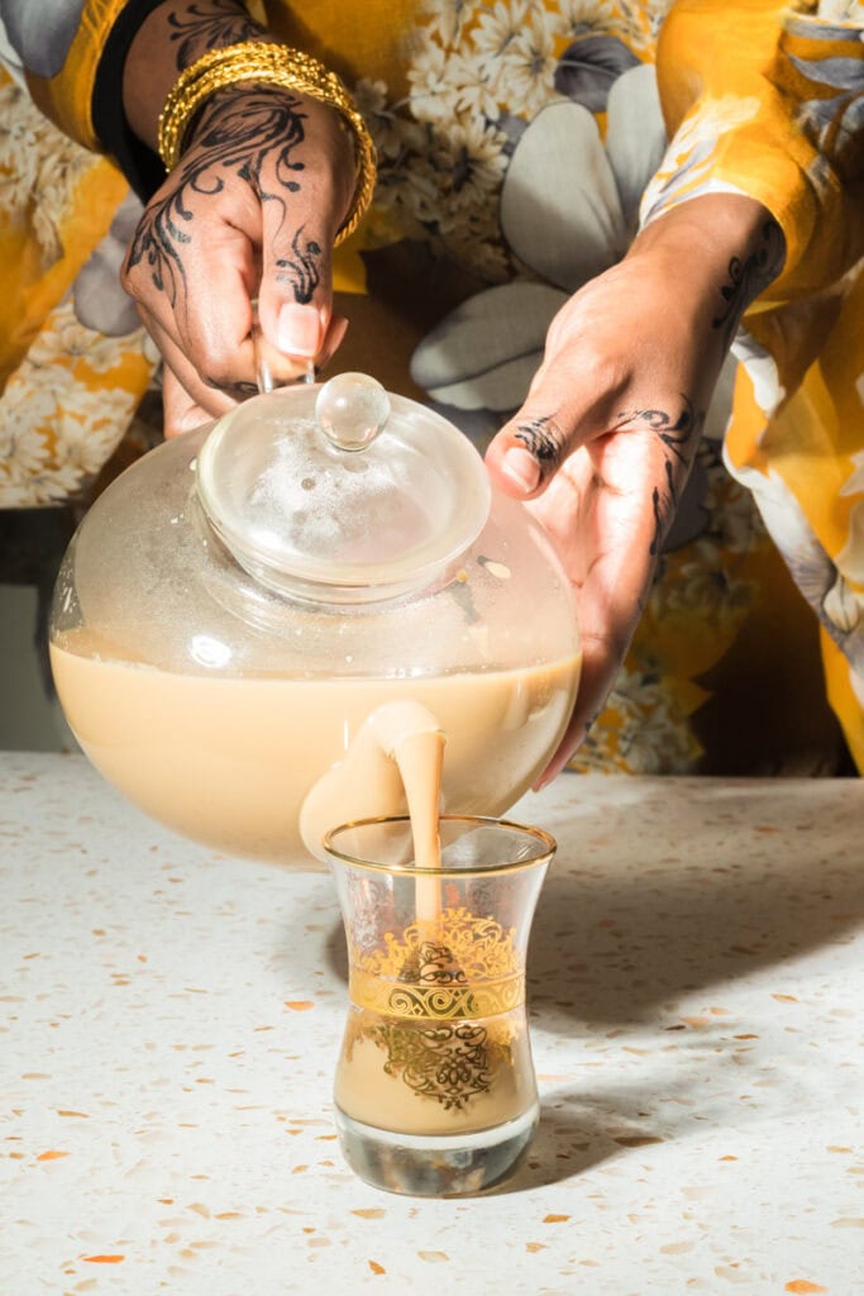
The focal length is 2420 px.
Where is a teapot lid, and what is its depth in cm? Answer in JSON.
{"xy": [342, 490], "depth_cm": 69.0}
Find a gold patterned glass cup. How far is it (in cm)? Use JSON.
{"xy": [435, 1003], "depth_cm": 64.8}
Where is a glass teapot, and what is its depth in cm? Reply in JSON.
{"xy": [311, 624], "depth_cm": 69.4}
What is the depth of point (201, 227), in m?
0.885
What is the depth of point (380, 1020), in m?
0.656
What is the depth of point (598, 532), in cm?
88.2
